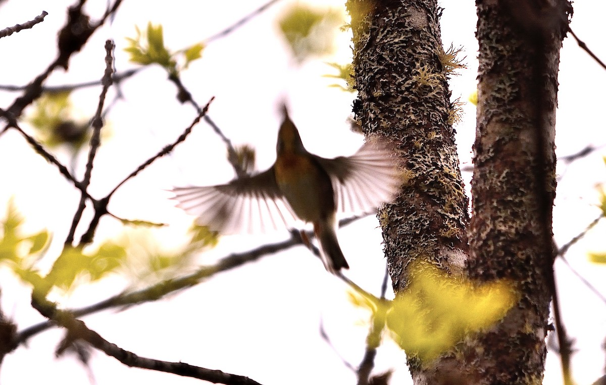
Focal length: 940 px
[request] In the real world, how wide is the bird seen at [297, 192]?
[reply] Somewhere near 0.155 metres.
[request] Please tell me the depth of the bird seen at [297, 192] as seen from the camera.
[reply] I'd estimate 0.668 metres.
